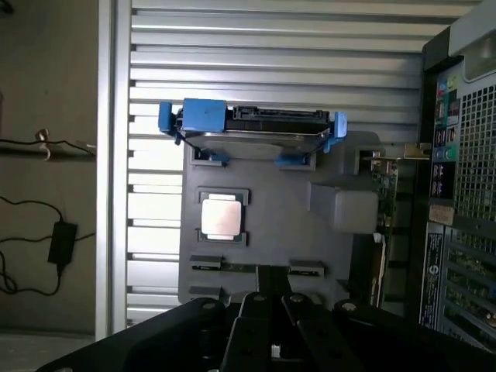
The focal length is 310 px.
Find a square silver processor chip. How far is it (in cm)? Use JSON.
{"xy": [221, 215], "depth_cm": 32.9}
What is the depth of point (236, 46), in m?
0.34
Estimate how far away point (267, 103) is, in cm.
34.5
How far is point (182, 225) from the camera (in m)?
0.35
